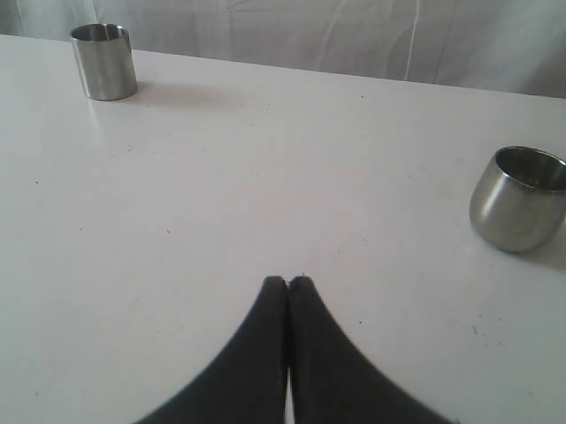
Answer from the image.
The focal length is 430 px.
- Compute the depth of the straight-sided steel cup at pixel <104, 62> in camera coordinates.
- 567 millimetres.
- Does the rounded cup at pixel <517, 199> sit beyond the 300 millimetres mark from the camera? (yes/no)
- Yes.
- Pixel <442, 385> vs pixel <442, 263>, which is nearer the lens?
- Pixel <442, 385>.
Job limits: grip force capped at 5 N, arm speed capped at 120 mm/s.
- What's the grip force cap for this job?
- The grip force is capped at 5 N.
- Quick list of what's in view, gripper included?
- two metal cups, white table, dark gripper
- need distance the rounded cup at pixel <517, 199> to the straight-sided steel cup at pixel <104, 62>
- 501 millimetres.
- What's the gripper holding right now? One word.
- nothing
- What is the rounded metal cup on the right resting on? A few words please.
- on the white tabletop
